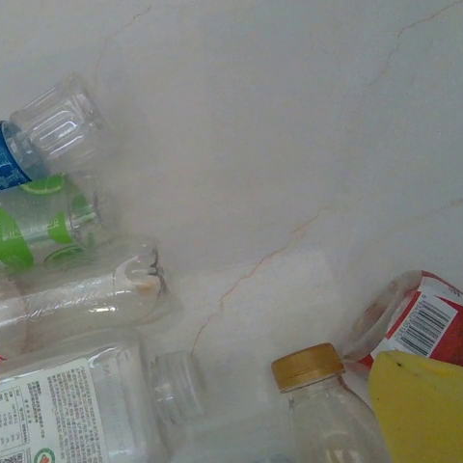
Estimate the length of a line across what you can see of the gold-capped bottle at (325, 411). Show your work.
Real span ≈ 4.2 cm
Opposite edges: (291, 421), (362, 401)
Span in pixels = √((362 − 291)² + (421 − 401)²) = 74 px
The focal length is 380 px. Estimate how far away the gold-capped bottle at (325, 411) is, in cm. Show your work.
Distance from the camera = focal length × real span / span in pixels = 380 × 4.2 / 74 = 21.6 cm
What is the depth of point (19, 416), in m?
0.222
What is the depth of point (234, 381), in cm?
25.7
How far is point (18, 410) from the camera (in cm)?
22.3
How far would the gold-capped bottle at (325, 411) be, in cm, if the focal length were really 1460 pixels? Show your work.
Distance from the camera = focal length × real span / span in pixels = 1460 × 4.2 / 74 = 82.9 cm
